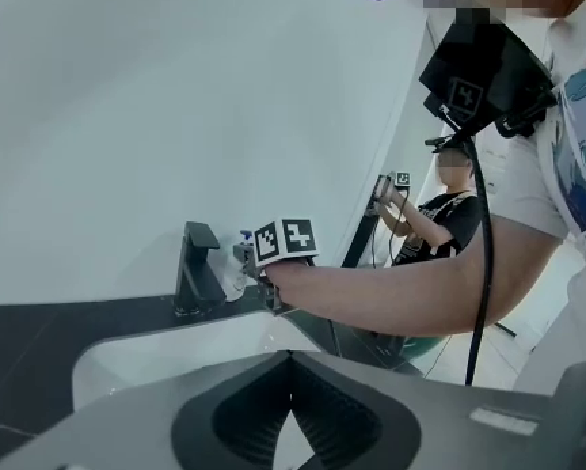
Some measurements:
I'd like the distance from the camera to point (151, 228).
Relative to the camera, point (151, 228) sits at a depth of 332 mm.
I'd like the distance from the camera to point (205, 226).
Relative to the camera, point (205, 226) sits at a depth of 358 mm.
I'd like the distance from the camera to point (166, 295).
Relative to the camera, point (166, 295) sits at a depth of 385 mm.
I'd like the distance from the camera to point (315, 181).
Relative to the camera, point (315, 181) sits at a depth of 573 mm.
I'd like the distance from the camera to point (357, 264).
Relative to the camera, point (357, 264) sits at a depth of 1555 mm.
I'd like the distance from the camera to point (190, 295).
Relative to the camera, point (190, 295) sits at a depth of 355 mm.
